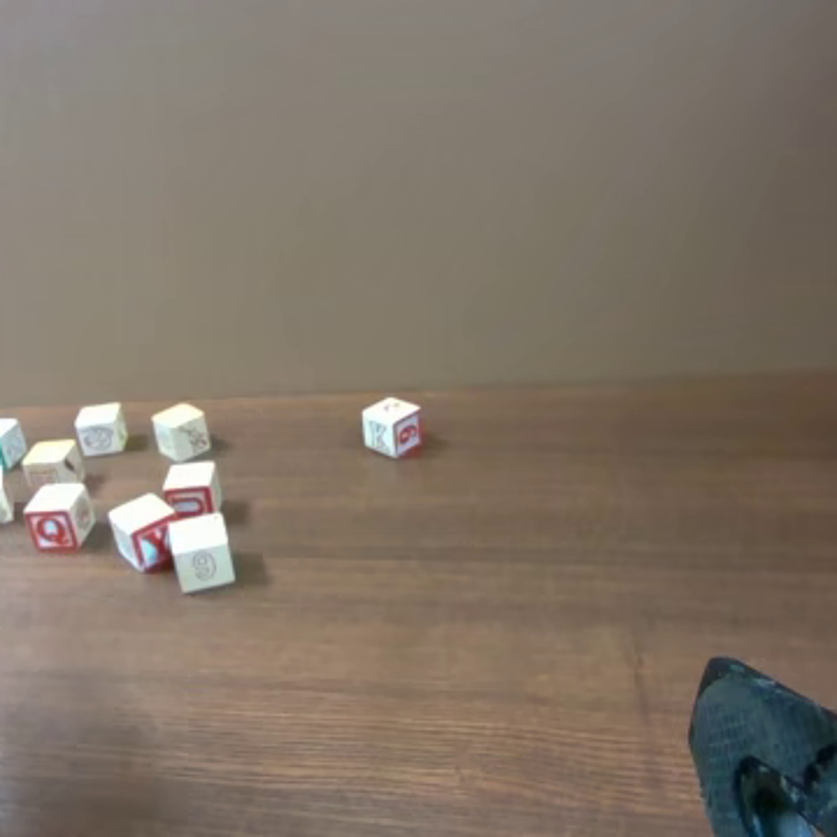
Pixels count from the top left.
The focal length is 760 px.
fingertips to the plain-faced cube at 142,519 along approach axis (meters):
0.300
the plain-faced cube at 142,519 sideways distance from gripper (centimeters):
left 11.0
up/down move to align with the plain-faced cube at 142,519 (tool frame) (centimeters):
down 16.4
